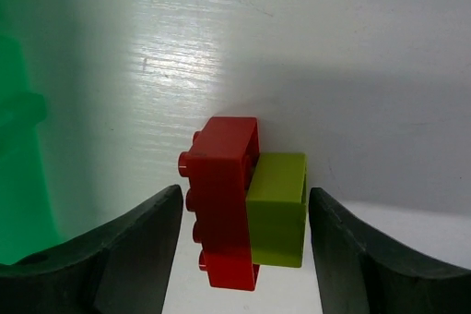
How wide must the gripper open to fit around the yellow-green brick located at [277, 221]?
0.8 inches

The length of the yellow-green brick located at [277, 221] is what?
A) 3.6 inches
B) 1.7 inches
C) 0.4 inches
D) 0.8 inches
B) 1.7 inches

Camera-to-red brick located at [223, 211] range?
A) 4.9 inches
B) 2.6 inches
A) 4.9 inches

